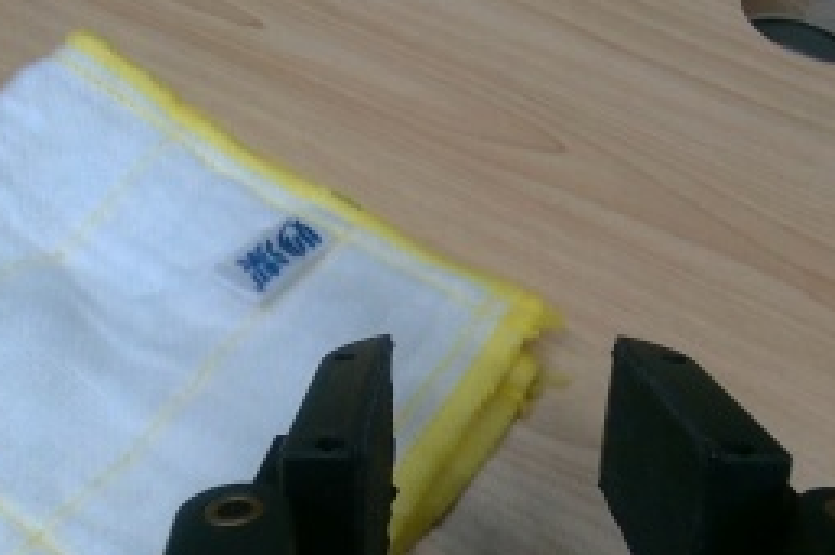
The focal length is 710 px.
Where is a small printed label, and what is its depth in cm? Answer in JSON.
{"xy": [261, 267], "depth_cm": 15.0}
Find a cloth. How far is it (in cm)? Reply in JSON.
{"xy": [47, 316], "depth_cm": 14.2}
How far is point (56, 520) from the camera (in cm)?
12.4
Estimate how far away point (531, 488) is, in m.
0.134
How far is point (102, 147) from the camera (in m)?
0.162
